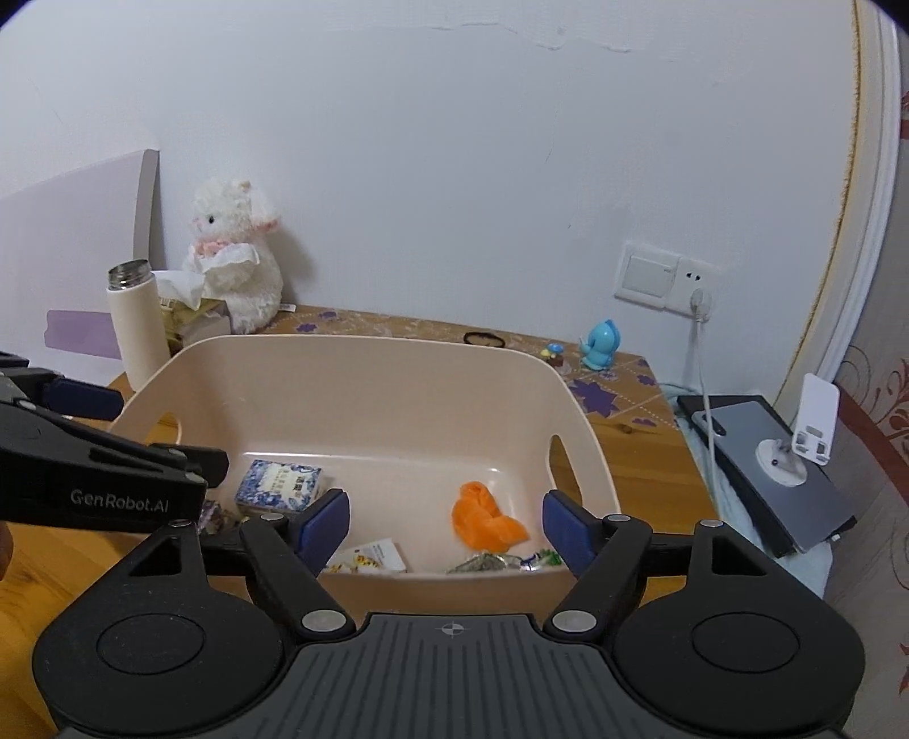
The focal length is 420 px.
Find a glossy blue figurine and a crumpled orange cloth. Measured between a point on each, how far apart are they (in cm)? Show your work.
Glossy blue figurine: pixel (603, 343), depth ≈ 56.1 cm
Crumpled orange cloth: pixel (486, 520), depth ≈ 30.8 cm
Offset across the image ≈ 24.8 cm
Depth offset = 56.1 - 30.8 = 25.3 cm
Total distance = √(offset across the image² + depth offset²) = √(24.8² + 25.3²) = 35.4 cm
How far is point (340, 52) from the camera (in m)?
0.43
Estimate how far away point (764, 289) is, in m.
0.55
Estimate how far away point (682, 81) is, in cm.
40.4
